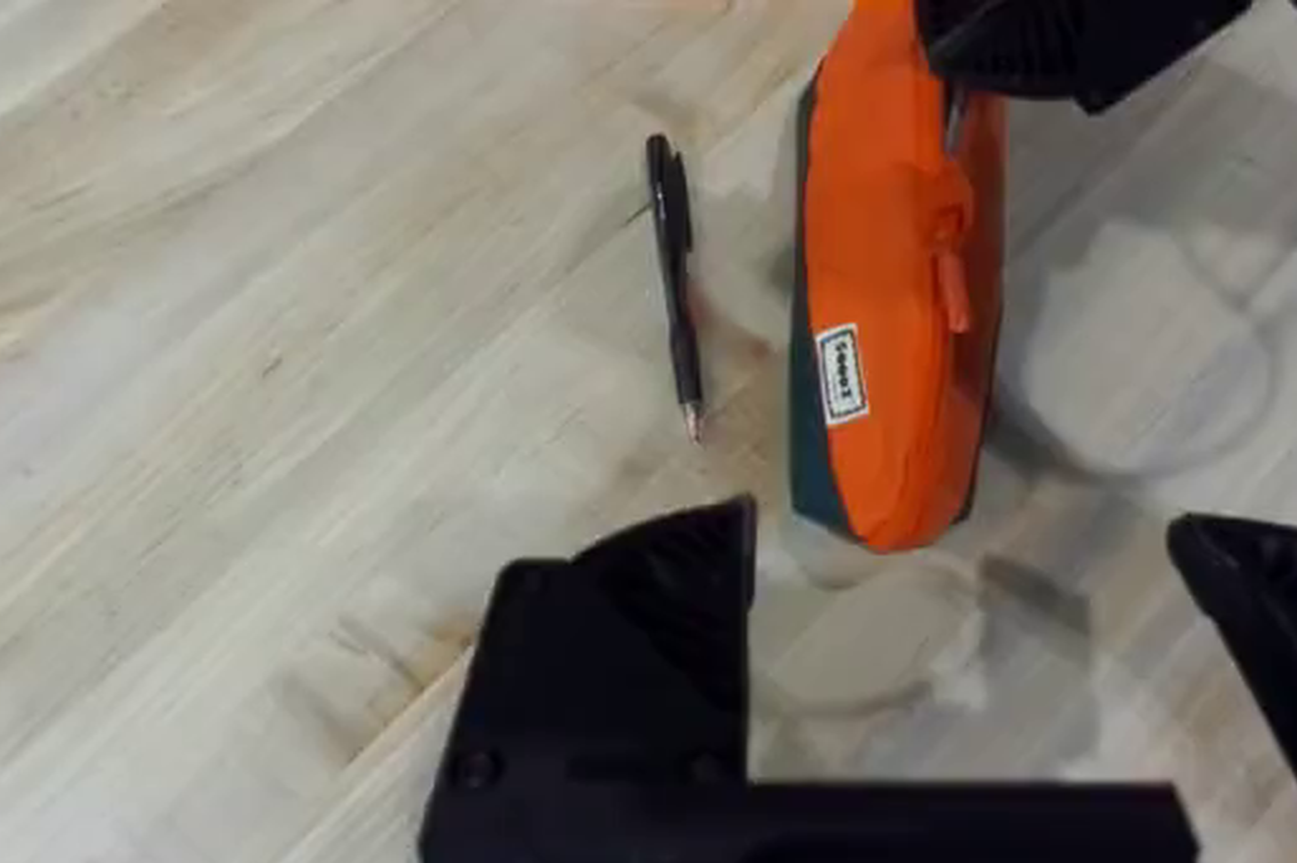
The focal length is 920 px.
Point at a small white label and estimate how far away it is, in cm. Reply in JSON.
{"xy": [836, 341], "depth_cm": 35.7}
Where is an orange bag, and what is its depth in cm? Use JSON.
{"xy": [899, 230], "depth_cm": 32.2}
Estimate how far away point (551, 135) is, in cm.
42.2
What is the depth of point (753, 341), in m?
0.403
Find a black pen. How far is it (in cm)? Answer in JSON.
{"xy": [669, 180], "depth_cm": 41.2}
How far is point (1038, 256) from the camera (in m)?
0.422
